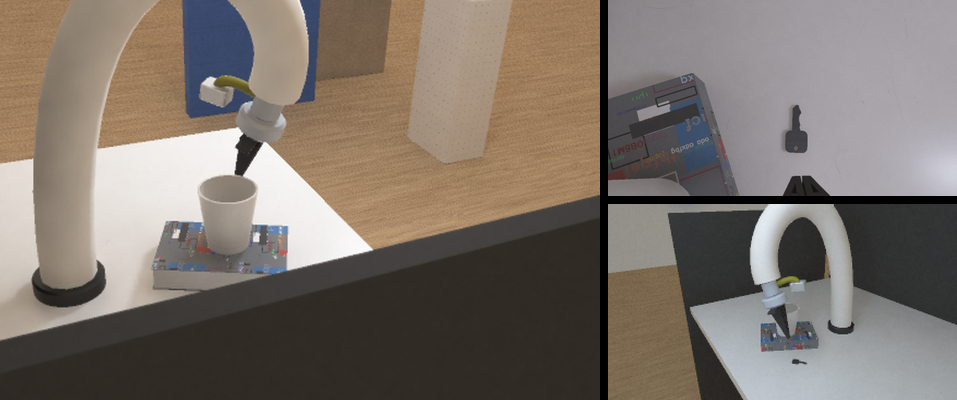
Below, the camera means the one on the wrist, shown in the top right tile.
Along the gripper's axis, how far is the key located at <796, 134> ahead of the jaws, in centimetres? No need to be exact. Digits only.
7

